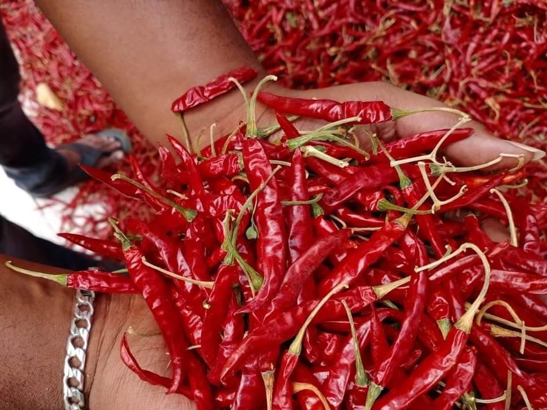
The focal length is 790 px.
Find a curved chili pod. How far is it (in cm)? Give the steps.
Pixel: (329, 107)
Opposite edges: (257, 98), (392, 115)
Apparent size = √((392 − 257)² + (115 − 98)²) = 136 px
Real size ≈ 7.0 cm
Distance from the camera = focal length × real size ÷ apparent size = 790 × 7.0 ÷ 136 = 40.7 cm
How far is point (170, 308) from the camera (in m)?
0.376
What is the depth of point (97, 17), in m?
0.447
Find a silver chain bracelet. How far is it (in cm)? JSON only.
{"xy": [77, 358], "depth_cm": 38.1}
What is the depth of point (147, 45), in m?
0.456
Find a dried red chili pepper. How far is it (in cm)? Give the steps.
Pixel: (265, 222)
Opposite edges: (256, 138), (267, 304)
Apparent size = √((267 − 256)² + (304 − 138)²) = 166 px
Real size ≈ 7.7 cm
Distance from the camera = focal length × real size ÷ apparent size = 790 × 7.7 ÷ 166 = 36.6 cm
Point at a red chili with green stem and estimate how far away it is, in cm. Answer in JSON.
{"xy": [429, 365], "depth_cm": 34.3}
